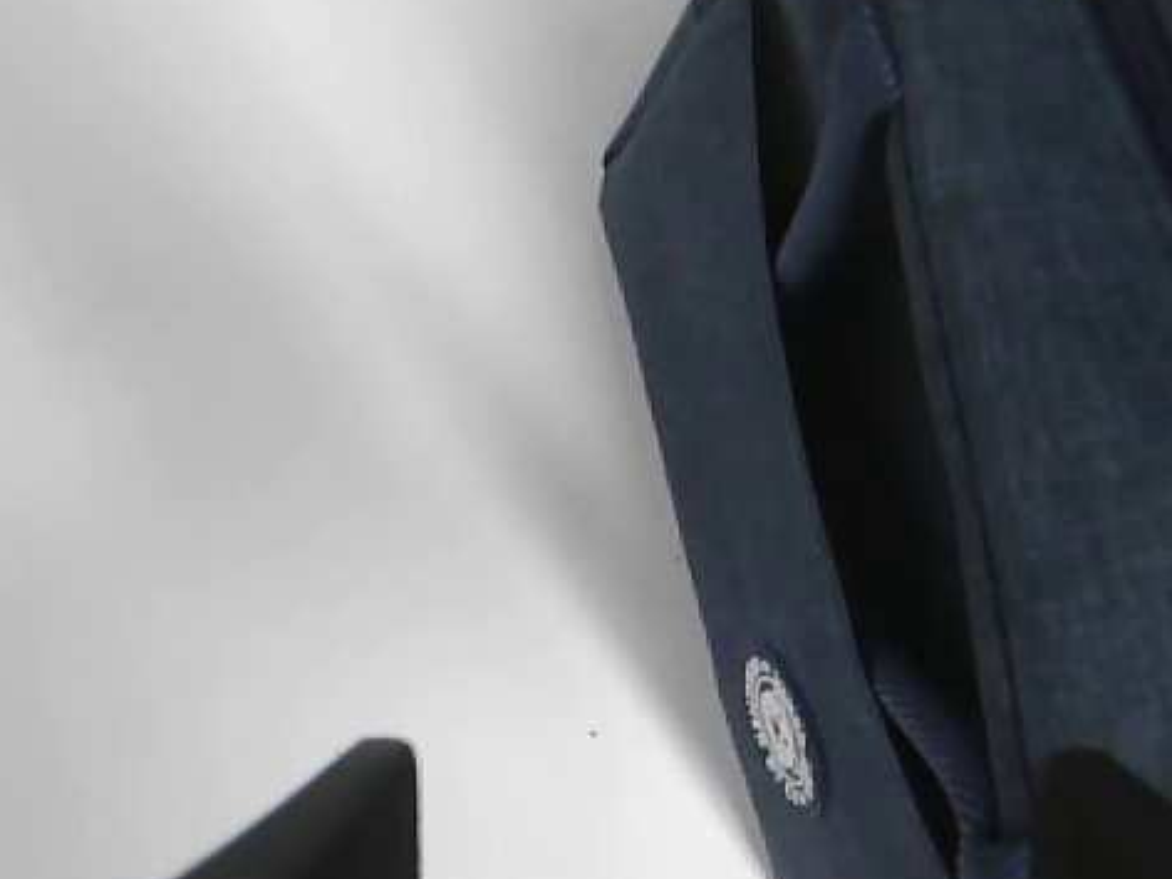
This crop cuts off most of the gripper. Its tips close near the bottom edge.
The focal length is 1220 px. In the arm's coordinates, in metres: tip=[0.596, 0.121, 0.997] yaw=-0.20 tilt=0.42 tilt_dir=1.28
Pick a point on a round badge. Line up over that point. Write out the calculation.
Round badge: pixel (784, 731)
Where the gripper would land: (687, 651)
Gap right in the picture ≈ 0.015 m
Gap up in the picture ≈ -0.004 m
Picture right, in the arm's axes = (cos(yaw), sin(yaw)) = (cos(-0.20), sin(-0.20)) = (0.980, -0.199)
Picture up, in the arm's axes = (-sin(yaw), cos(yaw)) = (0.199, 0.980)
Move = gap right × picture right + gap up × picture up = 0.015 × (0.980, -0.199) + (-0.004) × (0.199, 0.980) = (0.014, -0.007) m
Target = tip + move = (0.596, 0.121) + (0.014, -0.007) = (0.610, 0.114) m
Length of the move = √(0.014² + (-0.007)²) = 0.016 m
Lined up already (within 0.02 m)? 0.016 < 0.02, so yes
